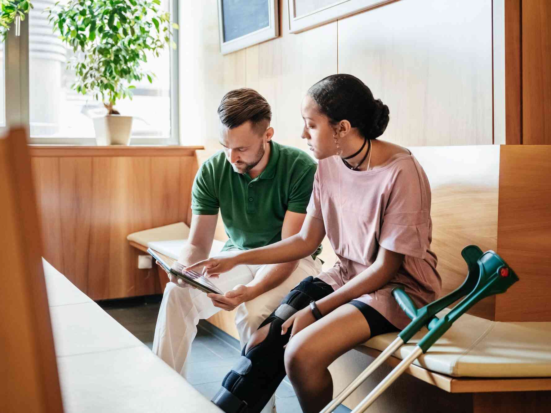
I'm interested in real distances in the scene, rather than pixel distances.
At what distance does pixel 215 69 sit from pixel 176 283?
2.28 metres

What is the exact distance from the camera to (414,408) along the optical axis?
199 cm

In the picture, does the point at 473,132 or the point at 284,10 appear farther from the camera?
the point at 284,10

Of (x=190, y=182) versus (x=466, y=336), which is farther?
(x=190, y=182)

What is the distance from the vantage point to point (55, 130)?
4.29 meters

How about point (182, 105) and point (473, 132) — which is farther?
point (182, 105)

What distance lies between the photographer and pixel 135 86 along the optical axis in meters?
4.21

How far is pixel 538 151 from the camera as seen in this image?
1863 mm

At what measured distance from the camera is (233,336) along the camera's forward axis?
3.11m

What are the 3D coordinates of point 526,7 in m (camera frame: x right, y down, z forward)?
(0.81, -0.64, 1.90)

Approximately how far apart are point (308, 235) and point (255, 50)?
5.82 ft

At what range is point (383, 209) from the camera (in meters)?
1.72

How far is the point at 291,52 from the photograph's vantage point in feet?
10.1

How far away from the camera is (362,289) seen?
1717 mm

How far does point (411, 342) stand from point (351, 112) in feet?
2.30

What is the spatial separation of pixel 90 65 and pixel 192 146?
87cm

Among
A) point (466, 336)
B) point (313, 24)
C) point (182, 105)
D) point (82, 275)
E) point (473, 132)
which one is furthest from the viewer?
point (182, 105)

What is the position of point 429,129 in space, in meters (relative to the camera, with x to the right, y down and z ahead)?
(0.59, -0.29, 2.25)

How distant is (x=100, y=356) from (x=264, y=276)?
3.14 feet

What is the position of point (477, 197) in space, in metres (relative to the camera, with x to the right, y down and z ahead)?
(0.65, -0.03, 1.90)

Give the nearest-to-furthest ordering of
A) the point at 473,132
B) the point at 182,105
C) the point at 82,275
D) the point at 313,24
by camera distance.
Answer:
the point at 473,132 → the point at 313,24 → the point at 82,275 → the point at 182,105

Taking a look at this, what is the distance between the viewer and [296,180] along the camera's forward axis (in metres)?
2.26

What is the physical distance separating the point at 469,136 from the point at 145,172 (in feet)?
8.23
